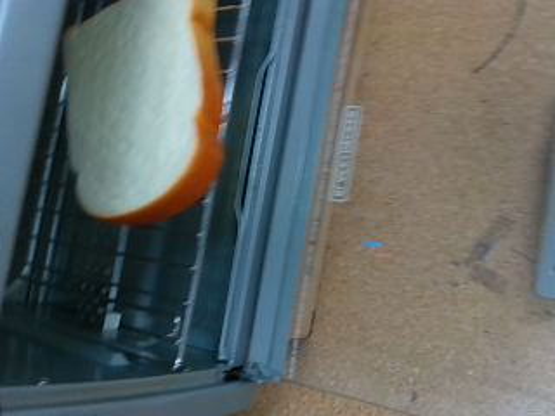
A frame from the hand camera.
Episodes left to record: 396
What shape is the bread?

Roughly square with rounded corners.

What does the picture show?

A slice of white bread sits on the wire rack of an open grey toaster oven, beside a speckled brown surface.

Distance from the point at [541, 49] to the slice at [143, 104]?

24.7 cm

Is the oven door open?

Yes, it's open.

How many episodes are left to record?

There are 396 episodes left to record.

